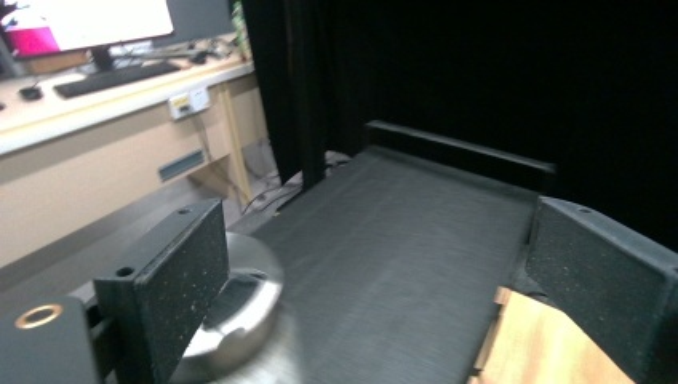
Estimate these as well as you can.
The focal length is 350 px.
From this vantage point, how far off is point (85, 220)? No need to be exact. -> It's roughly 1.4 m from the lens.
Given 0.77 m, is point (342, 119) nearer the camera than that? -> No.
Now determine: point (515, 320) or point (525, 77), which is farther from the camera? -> I'd go with point (525, 77).
